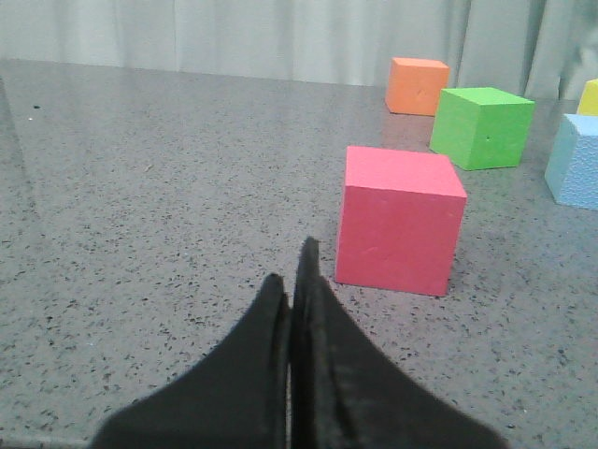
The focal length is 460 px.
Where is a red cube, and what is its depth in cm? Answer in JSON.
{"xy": [404, 196], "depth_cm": 22.9}
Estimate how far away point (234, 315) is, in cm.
22.6
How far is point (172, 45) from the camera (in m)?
0.725
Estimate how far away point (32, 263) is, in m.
0.255
